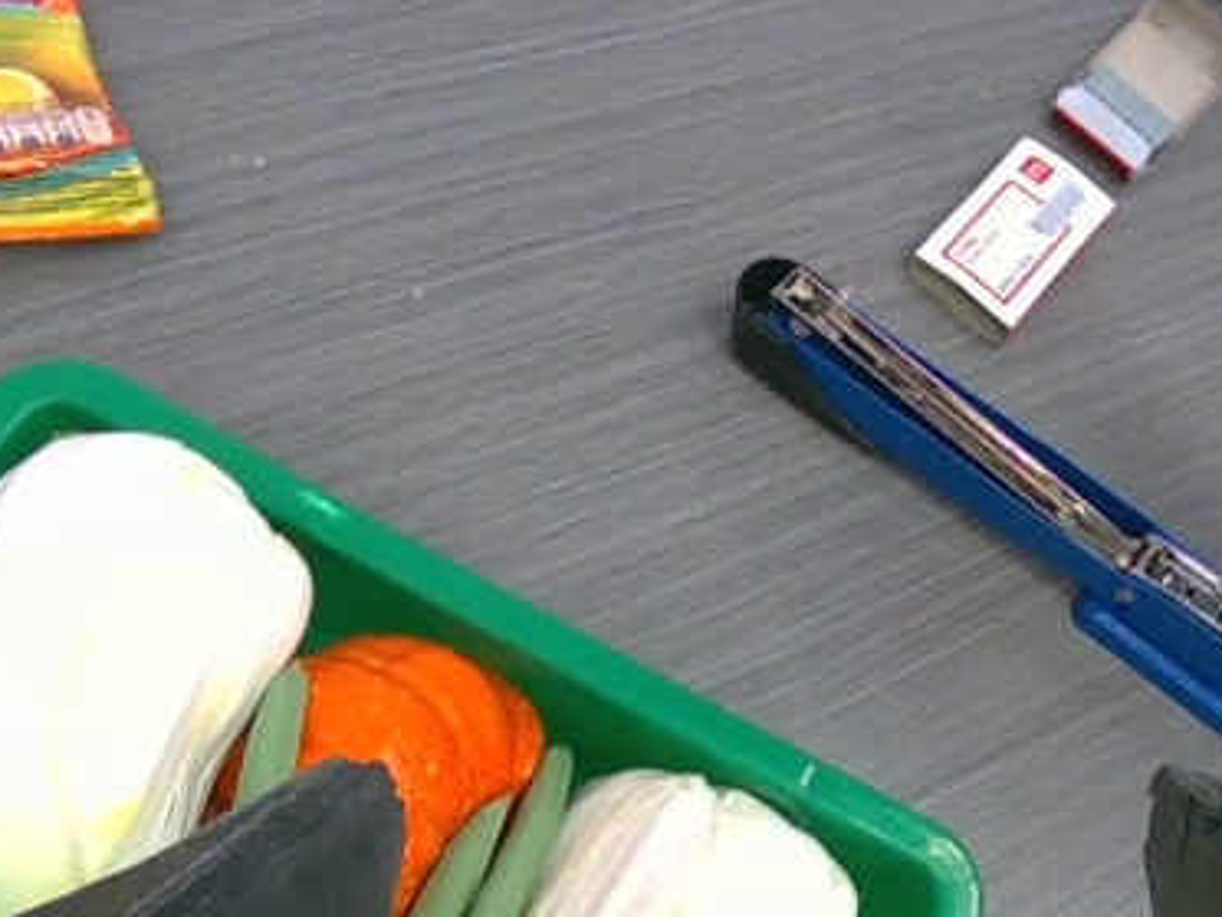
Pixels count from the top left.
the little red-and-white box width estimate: 0.038 metres.
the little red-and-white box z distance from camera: 0.419 metres.
